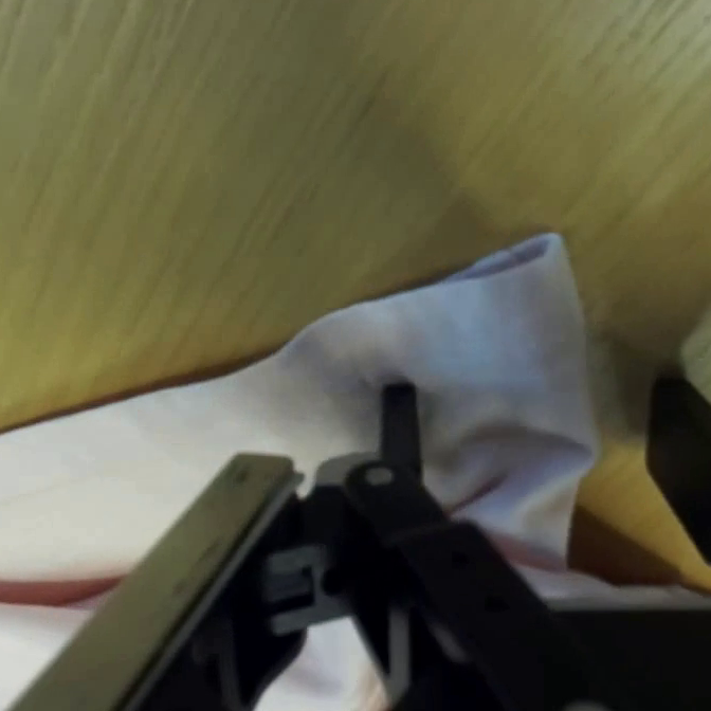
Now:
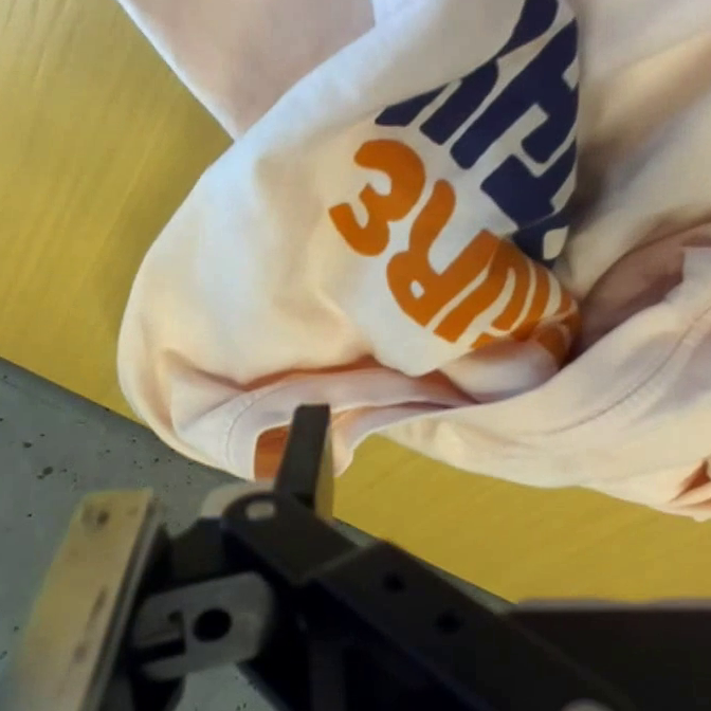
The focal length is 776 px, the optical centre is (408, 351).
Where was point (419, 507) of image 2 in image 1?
out of view
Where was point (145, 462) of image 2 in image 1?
out of view
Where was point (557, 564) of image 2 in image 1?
out of view
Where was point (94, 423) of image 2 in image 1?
out of view
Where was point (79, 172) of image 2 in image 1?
out of view
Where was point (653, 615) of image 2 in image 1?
on the gripper
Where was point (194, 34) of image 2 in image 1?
out of view
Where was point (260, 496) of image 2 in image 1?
on the gripper
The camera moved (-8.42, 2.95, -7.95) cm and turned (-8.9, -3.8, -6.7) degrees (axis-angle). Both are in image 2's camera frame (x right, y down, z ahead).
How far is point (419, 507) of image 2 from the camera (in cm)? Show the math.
In image 1: out of view, so can't triangulate
Depth: about 39.1 cm
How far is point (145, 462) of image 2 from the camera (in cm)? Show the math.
In image 1: out of view, so can't triangulate
Depth: about 36.9 cm
